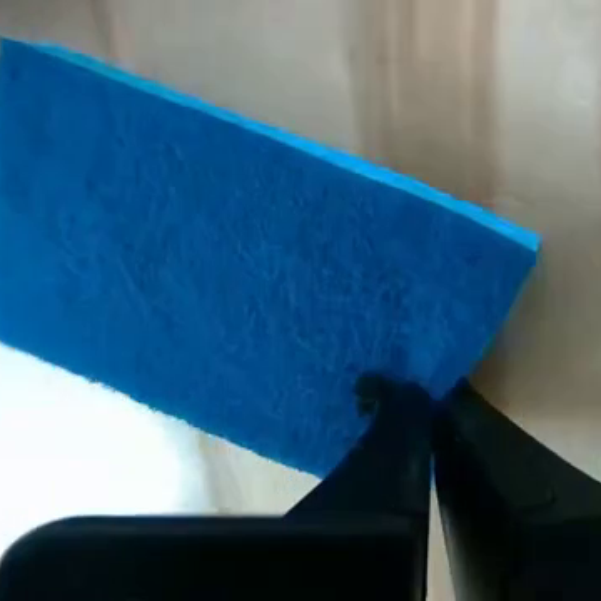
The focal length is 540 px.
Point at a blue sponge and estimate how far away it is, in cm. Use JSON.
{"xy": [226, 267], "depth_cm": 10.0}
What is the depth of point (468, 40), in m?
0.091
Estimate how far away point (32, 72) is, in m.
0.097
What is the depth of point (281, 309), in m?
0.099
